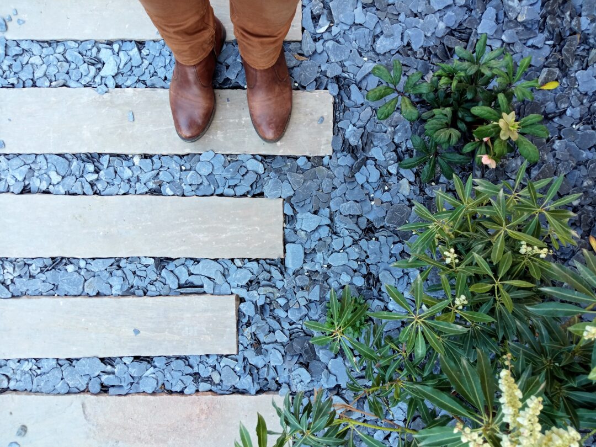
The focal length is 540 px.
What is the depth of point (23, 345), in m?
1.324
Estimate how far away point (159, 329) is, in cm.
132.6
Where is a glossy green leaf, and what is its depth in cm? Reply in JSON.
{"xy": [555, 309], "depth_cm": 89.4}
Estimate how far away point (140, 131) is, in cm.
133.4
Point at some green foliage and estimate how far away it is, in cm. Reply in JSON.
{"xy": [463, 110], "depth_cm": 122.0}
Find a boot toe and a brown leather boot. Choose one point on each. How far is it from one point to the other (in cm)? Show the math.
Boot toe: pixel (272, 126), depth: about 129.6 cm
Brown leather boot: pixel (195, 92), depth: about 126.8 cm
Difference across the image: about 19.4 cm
Depth difference = 129.6 - 126.8 = 2.8 cm
Total distance = sqrt(difference across the image^2 + depth difference^2) = sqrt(19.4^2 + 2.8^2) = 19.6 cm
